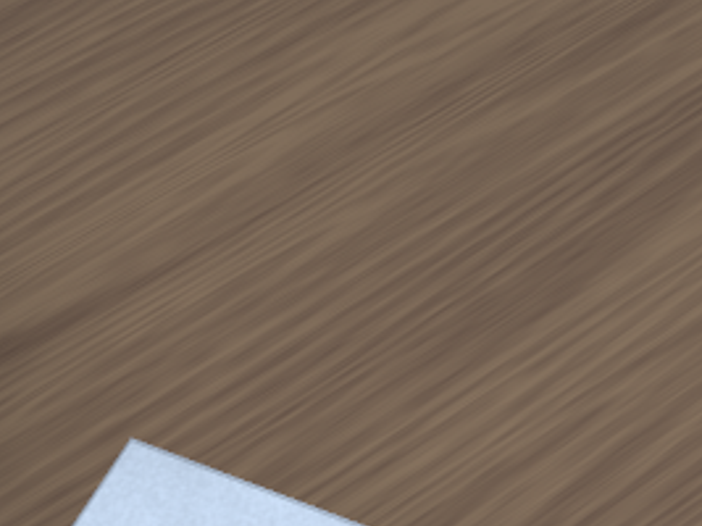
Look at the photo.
Query: Is the point at (345, 374) more than 100 mm from where the picture was taken?
A. No B. Yes
Result: B. Yes
Query: The point at (474, 287) is how far from the camera?
A. 87 mm B. 147 mm C. 417 mm D. 248 mm
Result: D. 248 mm
Query: Checking: how far is the point at (322, 127) from my camera right now?
A. 102 mm B. 168 mm C. 277 mm
Result: C. 277 mm
Query: Find the distance between the point at (424, 216) and the camera.
A. 259 mm B. 372 mm
Result: A. 259 mm
Query: Straight-line distance, the point at (322, 127) to the point at (345, 374)?
A. 38 mm B. 56 mm
Result: B. 56 mm
